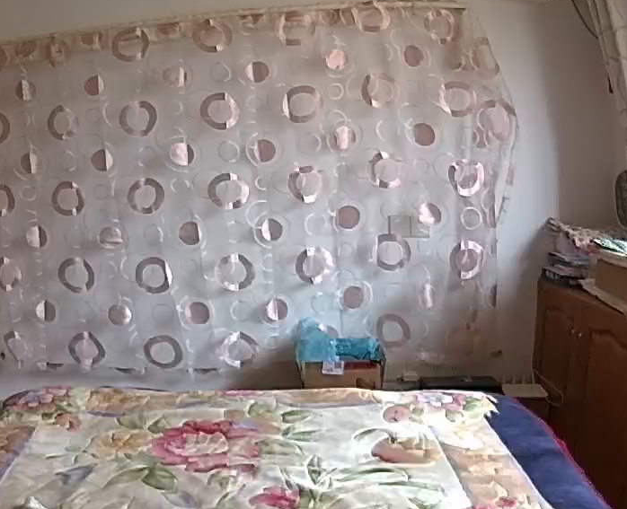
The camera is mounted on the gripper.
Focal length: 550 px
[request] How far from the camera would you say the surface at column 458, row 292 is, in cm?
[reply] 211.5 centimeters.
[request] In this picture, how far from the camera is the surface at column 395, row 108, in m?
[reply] 2.060 meters.
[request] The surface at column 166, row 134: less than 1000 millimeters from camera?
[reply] No.
